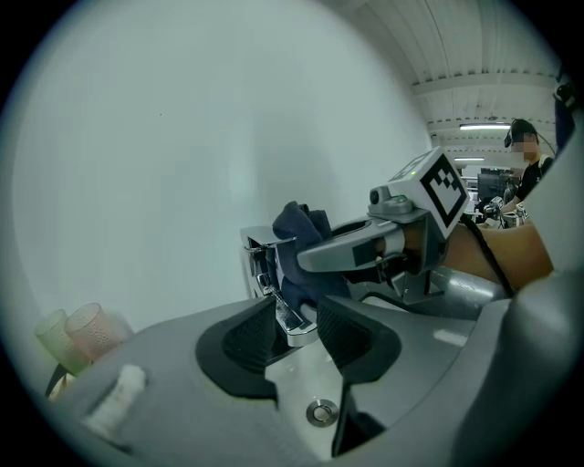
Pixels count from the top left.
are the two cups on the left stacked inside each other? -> no, they're side by side.
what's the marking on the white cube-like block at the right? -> a black and white square marker pattern
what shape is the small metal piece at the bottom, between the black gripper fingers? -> round, like a ring
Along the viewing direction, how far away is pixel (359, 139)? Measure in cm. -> 40.0 centimetres
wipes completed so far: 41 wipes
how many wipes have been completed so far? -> 41 wipes have been completed so far.
